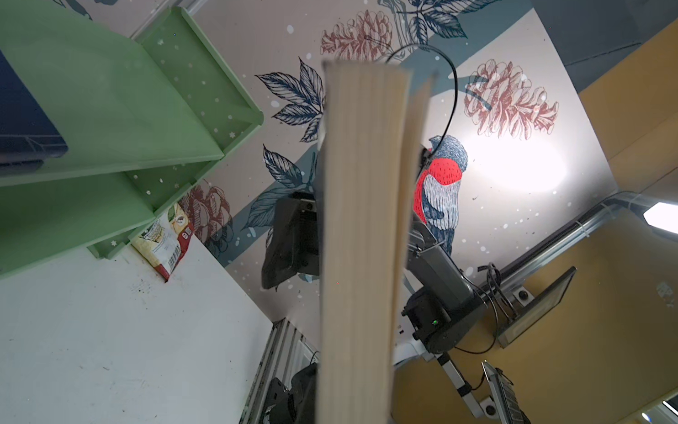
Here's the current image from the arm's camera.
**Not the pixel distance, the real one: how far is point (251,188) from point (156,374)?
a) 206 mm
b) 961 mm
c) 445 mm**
c) 445 mm

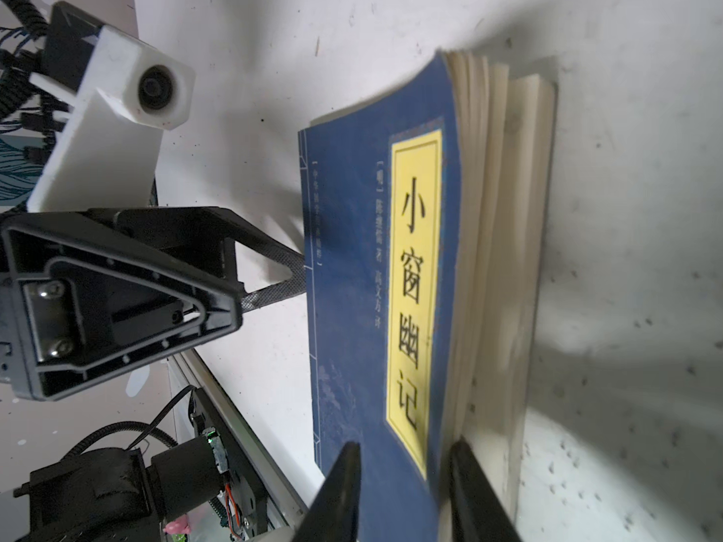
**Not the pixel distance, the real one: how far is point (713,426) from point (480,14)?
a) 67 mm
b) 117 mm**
b) 117 mm

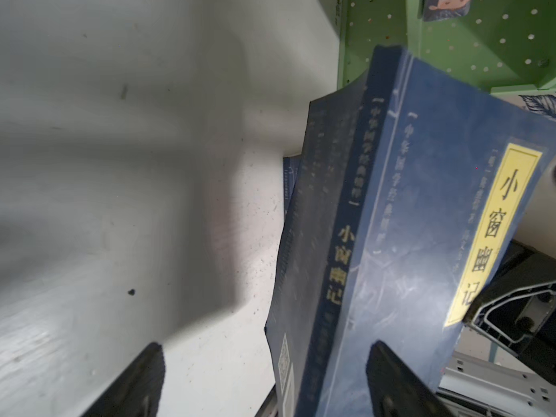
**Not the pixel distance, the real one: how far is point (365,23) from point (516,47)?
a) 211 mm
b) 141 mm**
a) 211 mm

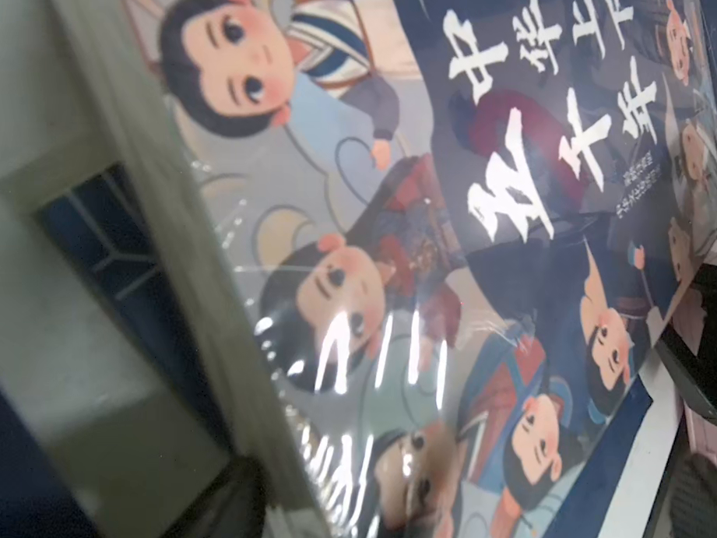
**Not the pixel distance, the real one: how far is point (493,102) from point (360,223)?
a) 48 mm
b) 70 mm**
a) 48 mm

